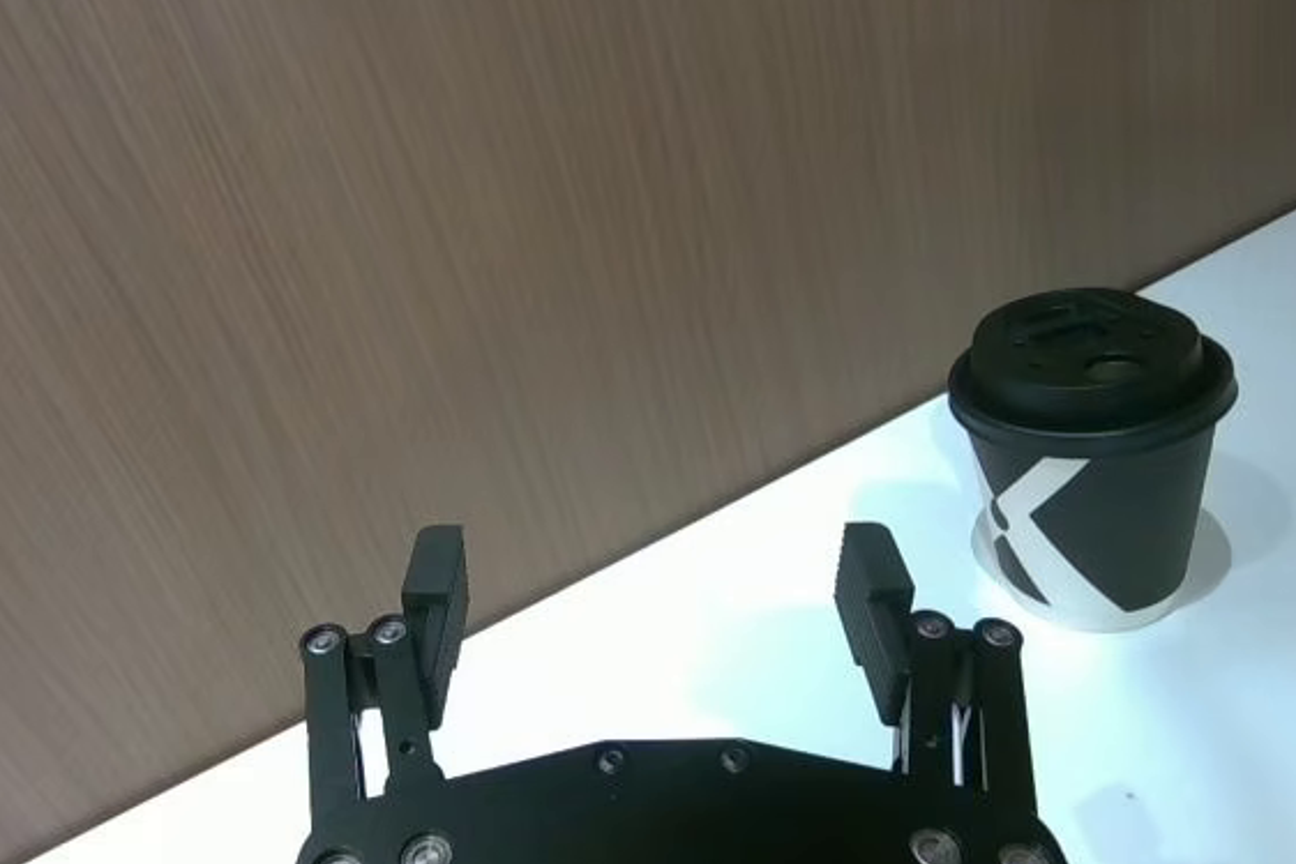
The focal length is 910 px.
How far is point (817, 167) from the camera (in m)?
0.436
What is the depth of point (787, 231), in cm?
43.9
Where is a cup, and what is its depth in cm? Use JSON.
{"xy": [1101, 514], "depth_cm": 30.1}
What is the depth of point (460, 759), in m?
0.364
